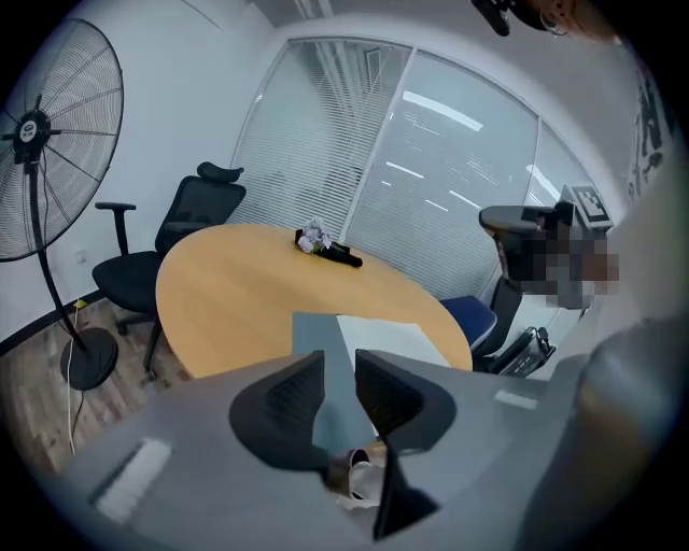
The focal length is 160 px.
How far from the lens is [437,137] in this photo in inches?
29.69

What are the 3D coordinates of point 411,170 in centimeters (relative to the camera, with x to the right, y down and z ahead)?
(45.4, -61.7, 86.0)

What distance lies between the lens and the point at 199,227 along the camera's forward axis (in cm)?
48.6

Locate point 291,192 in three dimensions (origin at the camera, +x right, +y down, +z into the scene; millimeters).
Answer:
(-331, -548, 1050)

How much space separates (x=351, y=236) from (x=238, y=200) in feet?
2.52

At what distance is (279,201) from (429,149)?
106.8 cm

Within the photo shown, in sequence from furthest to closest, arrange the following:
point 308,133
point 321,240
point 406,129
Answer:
point 308,133, point 406,129, point 321,240

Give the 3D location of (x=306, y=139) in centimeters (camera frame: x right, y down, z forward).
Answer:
(-22.1, -90.2, 92.5)

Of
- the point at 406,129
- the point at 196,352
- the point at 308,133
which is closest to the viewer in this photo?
the point at 196,352

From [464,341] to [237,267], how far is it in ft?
2.20

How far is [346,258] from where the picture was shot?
2.223 ft

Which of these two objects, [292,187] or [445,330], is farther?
[292,187]

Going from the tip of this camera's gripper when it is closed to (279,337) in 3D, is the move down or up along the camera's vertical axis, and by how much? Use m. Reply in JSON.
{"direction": "down", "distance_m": 0.045}

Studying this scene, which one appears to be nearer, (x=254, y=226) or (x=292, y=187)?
(x=254, y=226)

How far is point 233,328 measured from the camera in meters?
0.20

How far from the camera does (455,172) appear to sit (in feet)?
2.61

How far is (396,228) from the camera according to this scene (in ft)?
3.22

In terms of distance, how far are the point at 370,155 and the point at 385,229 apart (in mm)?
481

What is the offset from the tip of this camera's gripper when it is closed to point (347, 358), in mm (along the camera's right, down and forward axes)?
(5, 79, 112)

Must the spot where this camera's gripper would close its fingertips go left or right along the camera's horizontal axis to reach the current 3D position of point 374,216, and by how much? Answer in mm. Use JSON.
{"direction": "right", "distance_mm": 219}

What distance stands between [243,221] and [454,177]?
5.136ft

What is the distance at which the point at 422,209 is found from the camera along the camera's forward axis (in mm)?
912

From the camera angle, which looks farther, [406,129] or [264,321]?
[406,129]

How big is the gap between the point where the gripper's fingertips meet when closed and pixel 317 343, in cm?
14.2

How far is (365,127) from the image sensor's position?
32.74 inches

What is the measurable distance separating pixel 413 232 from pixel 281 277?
0.89 metres

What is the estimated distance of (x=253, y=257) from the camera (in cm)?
42.0
